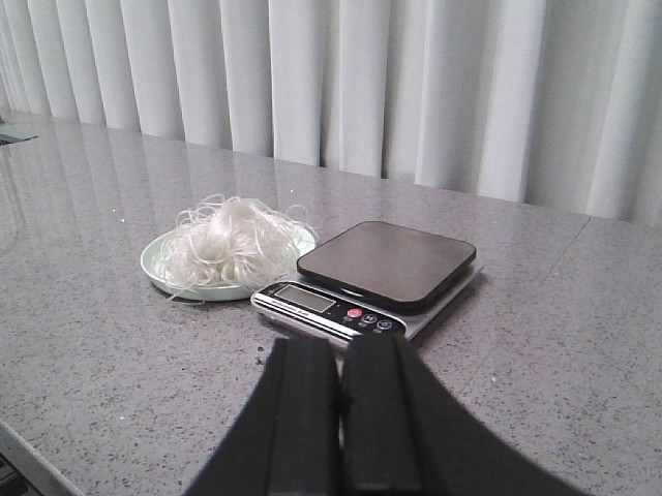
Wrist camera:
How far does the camera sit from the spot at [649, 64] (inches)?
=> approx. 24 inches
Relative to the camera, is the spot at [473, 190] farther off than the spot at [623, 183]? Write 1 for yes and 0 for no.
=> 1
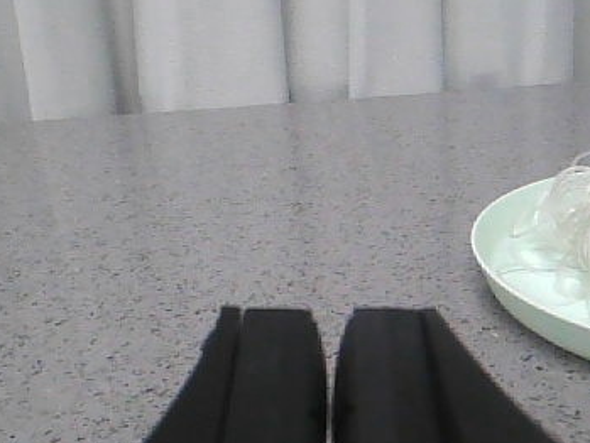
How far does the camera sit from the spot at [344, 283] (inches)?
=> approx. 15 inches
Relative to the camera, is the spot at [117, 222] farther off than the spot at [68, 308]? Write 1 for yes and 0 for no.
=> 1
